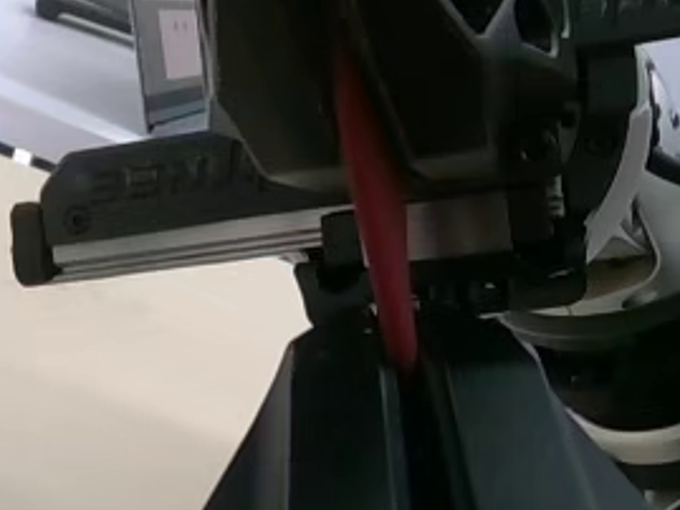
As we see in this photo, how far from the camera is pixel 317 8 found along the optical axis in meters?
0.074

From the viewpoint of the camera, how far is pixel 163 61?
3.406 feet

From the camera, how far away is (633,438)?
296 millimetres

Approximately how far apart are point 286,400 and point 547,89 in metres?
0.039

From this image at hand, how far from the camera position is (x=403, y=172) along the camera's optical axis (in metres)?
0.084

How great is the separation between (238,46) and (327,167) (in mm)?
14

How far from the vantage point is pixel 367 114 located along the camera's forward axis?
0.079 meters

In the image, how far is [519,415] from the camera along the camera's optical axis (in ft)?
0.237

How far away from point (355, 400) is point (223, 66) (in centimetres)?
2.7

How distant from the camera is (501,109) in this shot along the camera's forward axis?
0.274ft

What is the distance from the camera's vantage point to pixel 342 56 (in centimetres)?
7.7

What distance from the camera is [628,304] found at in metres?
0.255

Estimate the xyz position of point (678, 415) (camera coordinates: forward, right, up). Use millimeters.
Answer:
(292, 98, -47)

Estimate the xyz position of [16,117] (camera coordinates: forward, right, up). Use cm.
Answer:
(95.5, -31.3, 13.3)

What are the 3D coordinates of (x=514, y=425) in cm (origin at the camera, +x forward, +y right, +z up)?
(7.1, 1.2, -1.2)
